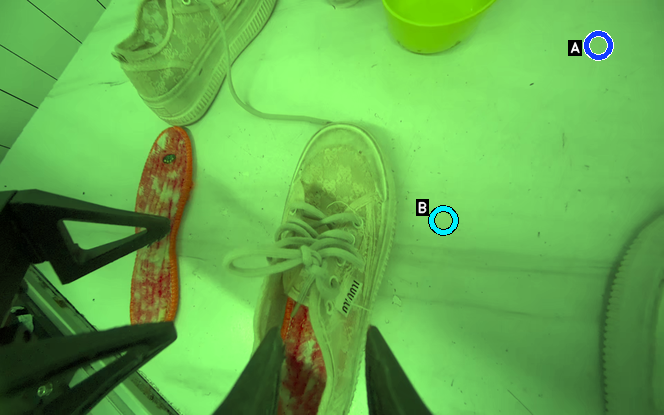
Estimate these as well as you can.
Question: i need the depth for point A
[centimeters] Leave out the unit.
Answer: 22.5

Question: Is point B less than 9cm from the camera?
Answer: no

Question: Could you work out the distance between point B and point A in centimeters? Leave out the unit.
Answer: 22.2

